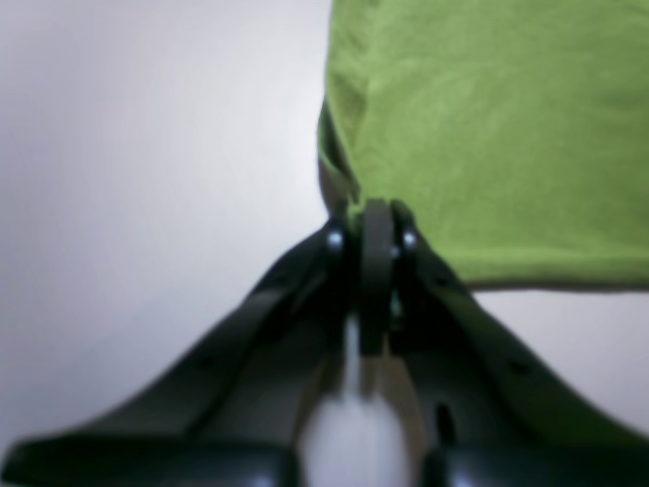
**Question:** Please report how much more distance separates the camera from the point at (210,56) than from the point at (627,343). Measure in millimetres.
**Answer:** 36 mm.

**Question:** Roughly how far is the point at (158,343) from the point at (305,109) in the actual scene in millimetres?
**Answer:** 100 mm.

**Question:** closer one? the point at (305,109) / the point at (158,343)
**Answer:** The point at (158,343).

